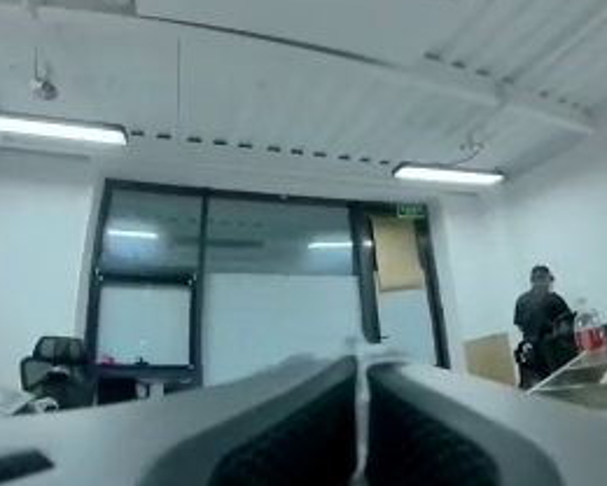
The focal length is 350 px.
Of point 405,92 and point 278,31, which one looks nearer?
point 278,31

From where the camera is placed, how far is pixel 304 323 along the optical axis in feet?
11.450

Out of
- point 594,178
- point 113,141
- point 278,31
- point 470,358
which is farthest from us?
point 470,358

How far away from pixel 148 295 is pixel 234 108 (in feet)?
6.006

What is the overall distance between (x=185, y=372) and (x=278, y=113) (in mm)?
2345

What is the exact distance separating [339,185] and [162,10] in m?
2.690

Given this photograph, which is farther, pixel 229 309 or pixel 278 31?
pixel 229 309

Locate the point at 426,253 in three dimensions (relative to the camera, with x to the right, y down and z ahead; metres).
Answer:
(1.420, 0.152, 3.979)

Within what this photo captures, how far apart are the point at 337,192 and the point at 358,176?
34.3cm

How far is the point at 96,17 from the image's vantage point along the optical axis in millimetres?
1496

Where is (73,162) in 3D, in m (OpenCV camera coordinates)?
(-2.137, -0.657, 2.982)

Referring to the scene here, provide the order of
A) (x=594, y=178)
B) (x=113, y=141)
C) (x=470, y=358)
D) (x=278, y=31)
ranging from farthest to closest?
(x=470, y=358) → (x=594, y=178) → (x=113, y=141) → (x=278, y=31)

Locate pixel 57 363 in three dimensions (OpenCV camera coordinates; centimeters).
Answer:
(-161.6, 82.9, 214.9)

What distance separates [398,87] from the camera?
2396 millimetres

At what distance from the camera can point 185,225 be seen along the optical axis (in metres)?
3.432

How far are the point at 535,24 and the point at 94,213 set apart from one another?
382.0cm

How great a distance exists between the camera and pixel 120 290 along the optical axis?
3.135 m

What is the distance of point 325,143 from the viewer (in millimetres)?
3219

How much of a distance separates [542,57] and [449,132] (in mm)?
1148

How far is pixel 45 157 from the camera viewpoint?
9.567ft

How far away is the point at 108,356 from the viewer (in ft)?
9.777

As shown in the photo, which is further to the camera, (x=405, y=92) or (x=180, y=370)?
(x=180, y=370)

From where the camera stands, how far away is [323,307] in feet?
11.763
